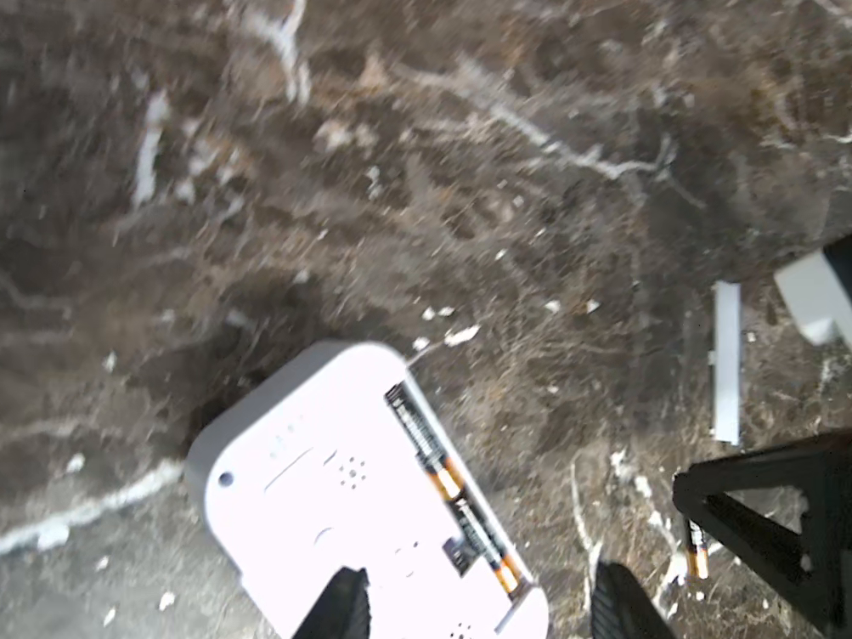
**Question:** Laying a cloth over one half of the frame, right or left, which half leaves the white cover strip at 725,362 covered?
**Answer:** right

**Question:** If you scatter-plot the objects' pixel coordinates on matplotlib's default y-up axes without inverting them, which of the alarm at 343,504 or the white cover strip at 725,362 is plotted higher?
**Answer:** the alarm

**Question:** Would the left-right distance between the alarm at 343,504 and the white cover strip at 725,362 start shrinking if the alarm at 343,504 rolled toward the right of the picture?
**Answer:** yes

